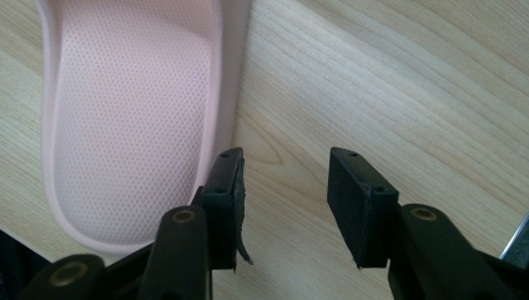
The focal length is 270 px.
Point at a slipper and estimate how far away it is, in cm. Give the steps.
Location: (144, 56)
Endpoints: (43, 127), (231, 127)
Apparent span = 231 − 43 = 188 px
True span ≈ 8.8 cm
Depth = focal length × true span / apparent span = 270 × 8.8 / 188 = 12.6 cm
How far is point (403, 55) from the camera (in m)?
0.162
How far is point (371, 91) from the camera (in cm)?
16.1
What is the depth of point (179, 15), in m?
0.131
